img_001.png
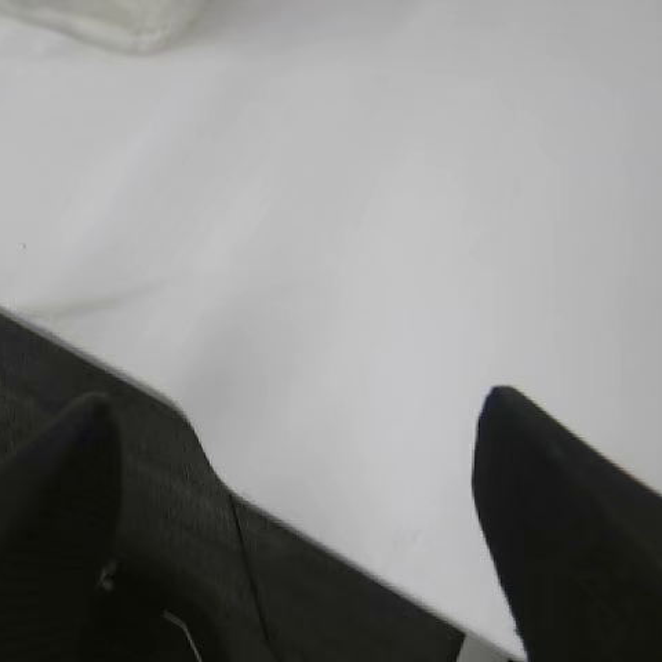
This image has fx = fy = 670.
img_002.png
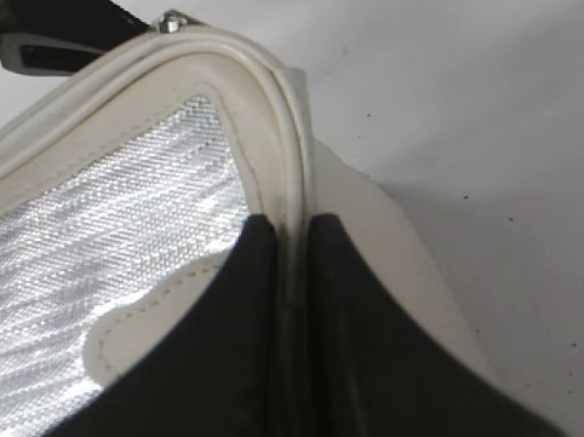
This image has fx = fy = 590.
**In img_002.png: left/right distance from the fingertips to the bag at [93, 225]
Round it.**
Left by 5 centimetres.

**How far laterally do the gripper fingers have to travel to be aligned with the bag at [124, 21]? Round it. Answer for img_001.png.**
Left by 11 centimetres.

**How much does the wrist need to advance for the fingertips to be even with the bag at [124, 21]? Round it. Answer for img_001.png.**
39 centimetres.

